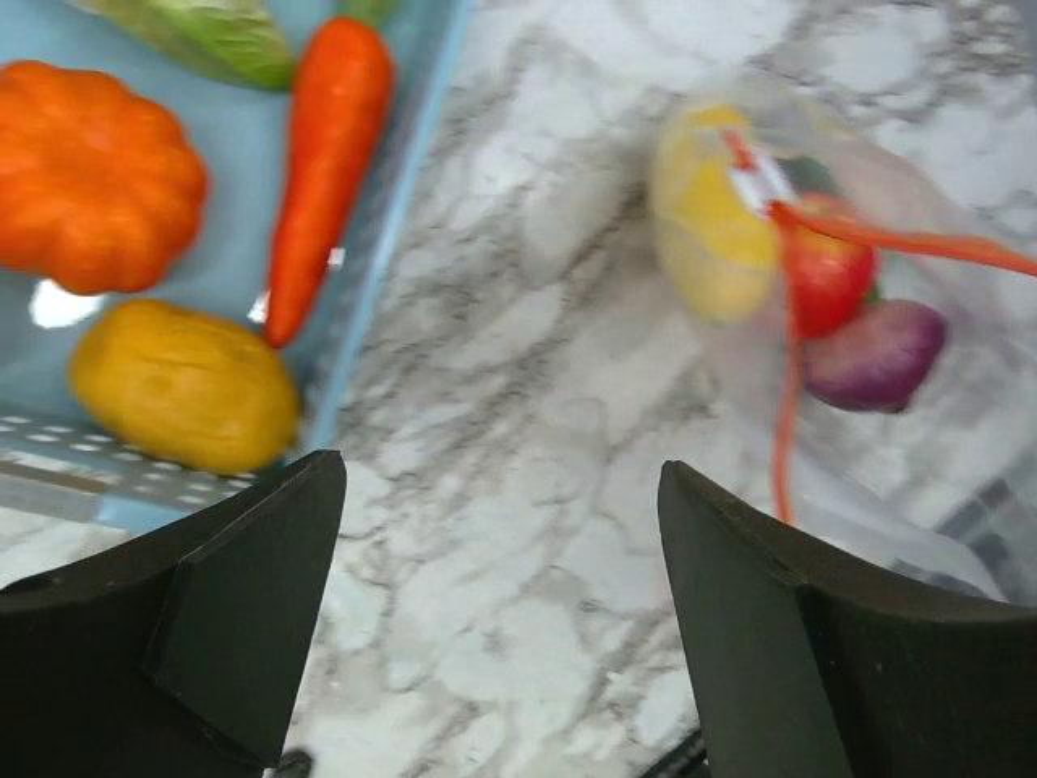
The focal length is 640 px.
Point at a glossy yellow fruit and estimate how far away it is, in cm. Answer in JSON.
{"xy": [174, 380], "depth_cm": 24.0}
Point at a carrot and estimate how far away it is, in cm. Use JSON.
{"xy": [347, 72], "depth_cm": 26.1}
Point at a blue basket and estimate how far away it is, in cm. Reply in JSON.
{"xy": [102, 482], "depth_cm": 21.7}
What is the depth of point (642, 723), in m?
0.401
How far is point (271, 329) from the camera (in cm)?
27.7
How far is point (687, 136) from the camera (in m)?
0.302
